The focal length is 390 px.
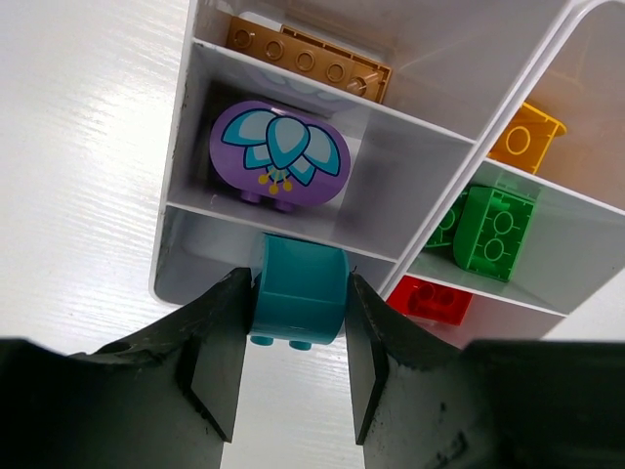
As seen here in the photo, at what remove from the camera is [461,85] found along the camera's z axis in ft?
0.457

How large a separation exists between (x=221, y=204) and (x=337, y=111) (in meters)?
0.058

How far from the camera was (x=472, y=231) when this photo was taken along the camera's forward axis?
21.4 cm

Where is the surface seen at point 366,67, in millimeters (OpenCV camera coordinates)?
(29, -91, 205)

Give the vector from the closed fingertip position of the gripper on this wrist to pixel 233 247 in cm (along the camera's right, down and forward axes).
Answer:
(-4.1, -1.1, 8.1)

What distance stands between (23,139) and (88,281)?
8.3 centimetres

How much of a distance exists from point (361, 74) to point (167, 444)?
190 millimetres

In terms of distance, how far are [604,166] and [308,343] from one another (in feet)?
0.535

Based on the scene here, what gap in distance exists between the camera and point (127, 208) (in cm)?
21.6

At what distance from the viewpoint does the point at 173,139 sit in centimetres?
11.8

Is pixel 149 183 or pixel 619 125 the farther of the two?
pixel 149 183

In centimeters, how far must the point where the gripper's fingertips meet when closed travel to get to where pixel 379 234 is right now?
4.7

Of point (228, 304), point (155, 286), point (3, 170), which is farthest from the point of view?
point (3, 170)

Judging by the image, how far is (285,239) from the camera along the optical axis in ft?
0.482

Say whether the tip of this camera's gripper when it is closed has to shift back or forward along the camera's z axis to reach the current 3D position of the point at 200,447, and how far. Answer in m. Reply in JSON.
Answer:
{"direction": "back", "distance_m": 0.066}

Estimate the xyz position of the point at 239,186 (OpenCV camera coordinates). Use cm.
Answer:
(-3.2, -2.3, 16.8)

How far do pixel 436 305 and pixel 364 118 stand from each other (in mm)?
148

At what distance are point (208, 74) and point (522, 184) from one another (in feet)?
0.427

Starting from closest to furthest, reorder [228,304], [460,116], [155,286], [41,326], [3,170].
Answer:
[228,304]
[460,116]
[155,286]
[3,170]
[41,326]

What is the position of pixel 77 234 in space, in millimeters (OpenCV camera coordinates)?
(-132, -2, 214)

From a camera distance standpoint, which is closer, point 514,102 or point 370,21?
point 514,102

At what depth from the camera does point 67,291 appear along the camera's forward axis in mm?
221

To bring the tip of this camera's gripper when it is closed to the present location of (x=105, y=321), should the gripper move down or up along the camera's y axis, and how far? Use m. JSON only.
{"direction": "down", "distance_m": 0.034}

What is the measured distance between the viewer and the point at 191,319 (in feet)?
0.312

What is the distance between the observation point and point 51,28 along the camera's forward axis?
18.8 cm

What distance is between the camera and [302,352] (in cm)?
26.1

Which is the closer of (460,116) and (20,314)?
(460,116)
